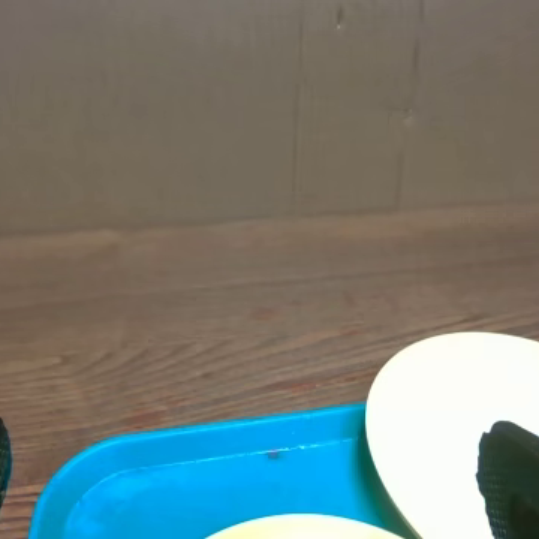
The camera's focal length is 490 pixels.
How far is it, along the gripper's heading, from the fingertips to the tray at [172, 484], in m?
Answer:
0.127m
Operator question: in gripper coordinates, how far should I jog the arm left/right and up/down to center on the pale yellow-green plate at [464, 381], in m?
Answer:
0.147m to the right, 0.137m down
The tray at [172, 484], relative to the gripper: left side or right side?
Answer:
left
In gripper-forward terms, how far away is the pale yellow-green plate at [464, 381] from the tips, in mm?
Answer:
189mm
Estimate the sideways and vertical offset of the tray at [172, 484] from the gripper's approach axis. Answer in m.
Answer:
0.042m to the left, 0.163m down
